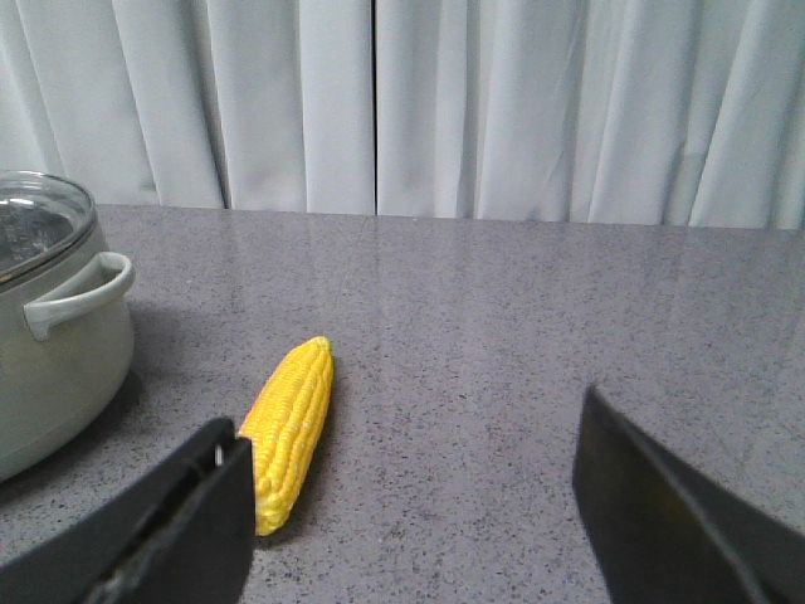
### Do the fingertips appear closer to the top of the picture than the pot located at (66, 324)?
No

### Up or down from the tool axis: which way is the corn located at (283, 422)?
Down

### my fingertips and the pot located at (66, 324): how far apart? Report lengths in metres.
0.323m

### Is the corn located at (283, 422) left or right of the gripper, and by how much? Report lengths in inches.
Left 2.9in

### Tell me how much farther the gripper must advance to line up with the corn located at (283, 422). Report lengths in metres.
0.223m

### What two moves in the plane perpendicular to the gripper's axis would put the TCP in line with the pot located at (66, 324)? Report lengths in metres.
Left 0.202m and down 0.079m

